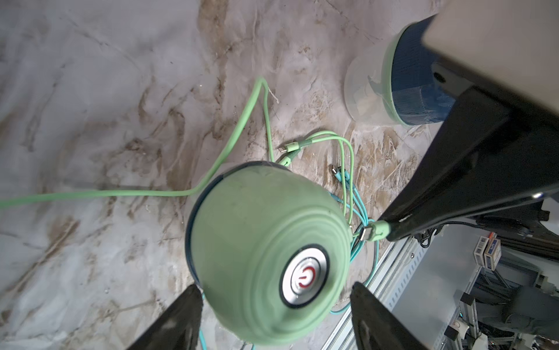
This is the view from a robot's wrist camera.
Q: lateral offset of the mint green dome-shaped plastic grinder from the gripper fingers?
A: Around 0.3 centimetres left.
